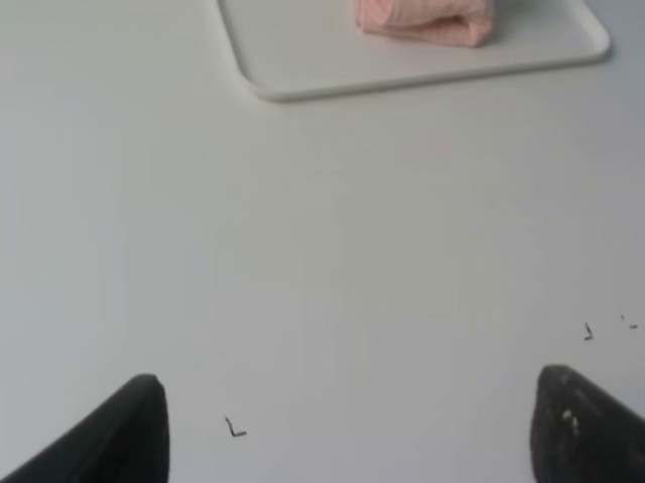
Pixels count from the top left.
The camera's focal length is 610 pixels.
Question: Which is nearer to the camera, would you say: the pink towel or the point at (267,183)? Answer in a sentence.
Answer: Of the pink towel and the point at (267,183), the camera is closer to the point at (267,183).

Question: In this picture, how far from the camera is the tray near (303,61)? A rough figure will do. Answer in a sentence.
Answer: The tray near (303,61) lies at roughly 564 mm from the camera.

